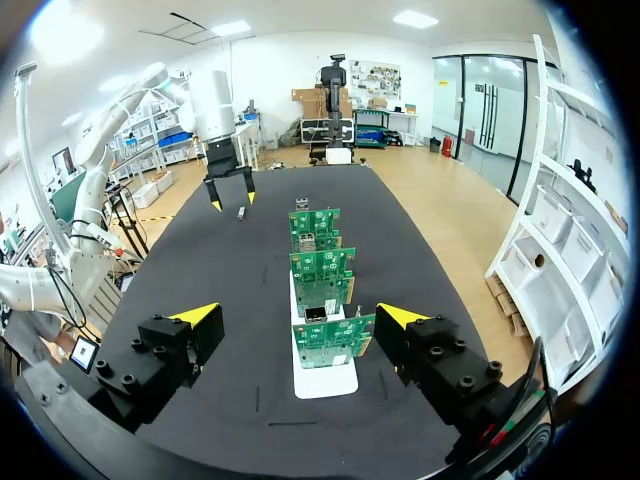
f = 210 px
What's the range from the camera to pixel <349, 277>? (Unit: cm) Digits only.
23.2
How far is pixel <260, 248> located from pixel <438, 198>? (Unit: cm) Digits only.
229.5
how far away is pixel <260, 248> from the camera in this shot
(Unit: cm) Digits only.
43.7
